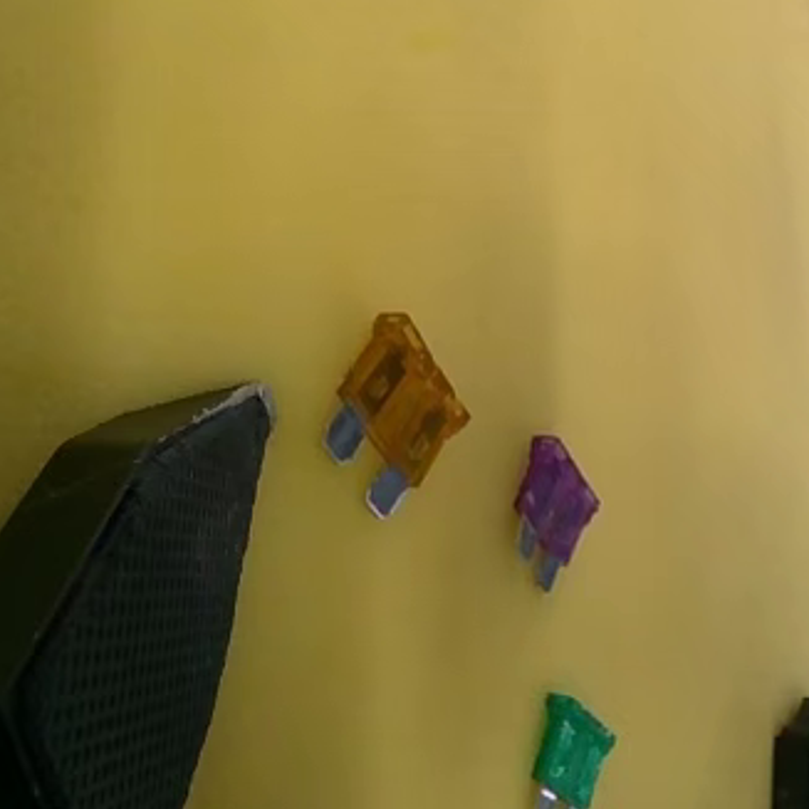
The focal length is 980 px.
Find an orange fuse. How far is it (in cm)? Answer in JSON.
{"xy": [394, 406], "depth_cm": 11.6}
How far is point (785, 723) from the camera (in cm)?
26.0
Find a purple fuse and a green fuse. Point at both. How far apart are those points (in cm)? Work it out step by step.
Purple fuse: pixel (557, 500), depth ~ 14.9 cm
Green fuse: pixel (572, 758), depth ~ 14.6 cm
Gap in the image plane ~ 3.8 cm
Depth gap = 14.9 - 14.6 = 0.3 cm
Straight-line distance = sqrt(gap in the image plane**2 + depth gap**2) = sqrt(3.8**2 + 0.3**2) = 3.8 cm
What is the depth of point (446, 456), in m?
0.127
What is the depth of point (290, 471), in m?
0.102
